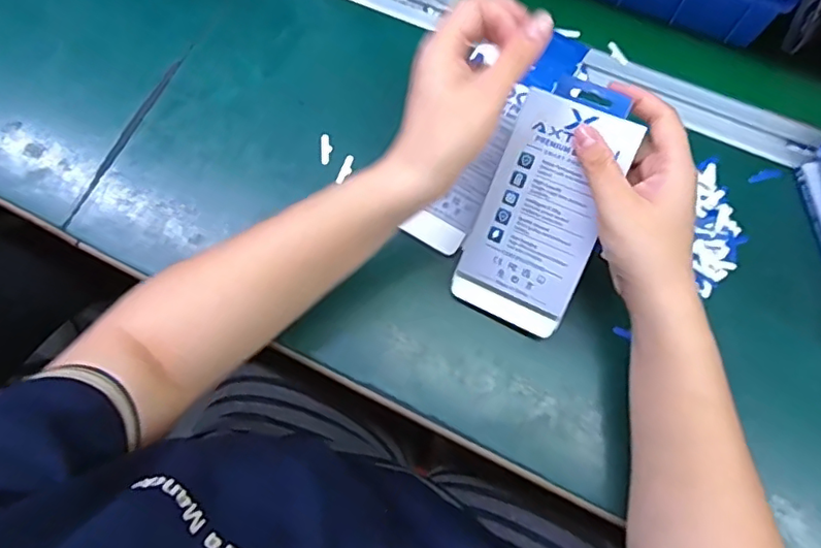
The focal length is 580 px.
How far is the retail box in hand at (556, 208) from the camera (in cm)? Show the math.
Opposite edges: (600, 86), (496, 317)
Real size ~ 17.0 cm
Size in the image = sqrt((600 - 496)**2 + (317 - 86)**2) = 253 px
Distance = focal length * real size / size in the image = 580 * 17.0 / 253 = 39.0 cm
